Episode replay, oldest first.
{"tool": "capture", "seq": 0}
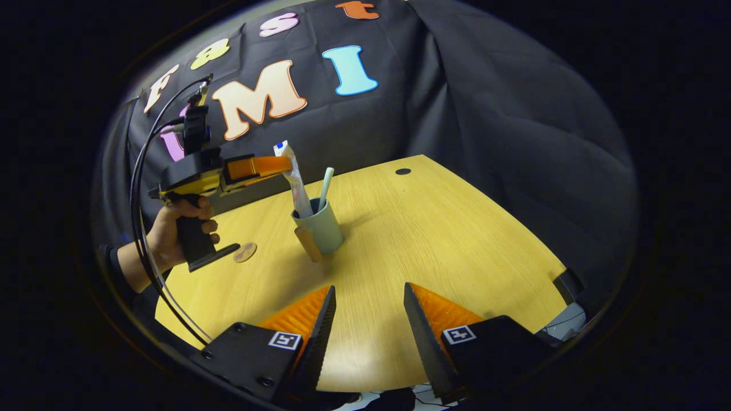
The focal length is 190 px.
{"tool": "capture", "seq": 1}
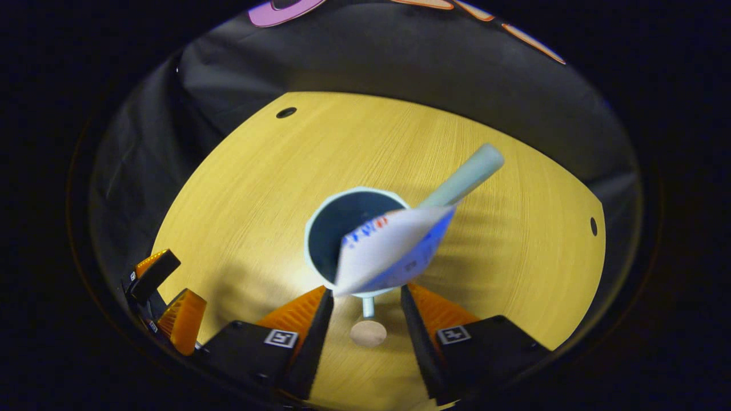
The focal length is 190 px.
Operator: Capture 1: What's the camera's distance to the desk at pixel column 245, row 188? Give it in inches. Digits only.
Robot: 11.4
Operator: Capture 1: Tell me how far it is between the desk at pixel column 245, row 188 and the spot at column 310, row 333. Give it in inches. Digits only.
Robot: 12.7
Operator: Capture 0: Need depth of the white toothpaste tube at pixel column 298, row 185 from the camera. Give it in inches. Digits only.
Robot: 10.4
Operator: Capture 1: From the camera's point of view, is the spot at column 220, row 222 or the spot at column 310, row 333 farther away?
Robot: spot at column 220, row 222
